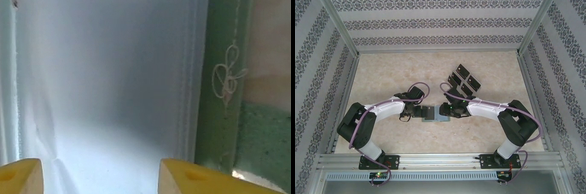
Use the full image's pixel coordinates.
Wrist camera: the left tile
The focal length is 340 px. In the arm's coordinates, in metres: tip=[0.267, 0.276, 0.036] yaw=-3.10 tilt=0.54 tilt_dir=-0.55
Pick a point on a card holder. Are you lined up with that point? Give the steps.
Card holder: pixel (227, 53)
Spot straight below the gripper: (128, 145)
Offset right in the image ≈ 0.028 m
Offset up in the image ≈ 0.032 m
Image right, in the arm's axes = (cos(yaw), sin(yaw)) = (cos(-3.10), sin(-3.10)) = (-0.999, -0.042)
Image up, in the arm's axes = (-sin(yaw), cos(yaw)) = (0.042, -0.999)
Move = offset right × image right + offset up × image up = 0.028 × (-0.999, -0.042) + 0.032 × (0.042, -0.999) = (-0.027, -0.033) m
New position = tip + move = (0.267, 0.276) + (-0.027, -0.033) = (0.240, 0.243) m
Length of the move = √((-0.027)² + (-0.033)²) = 0.043 m
Lined up (within 0.02 m)? 0.043 ≥ 0.02, so no
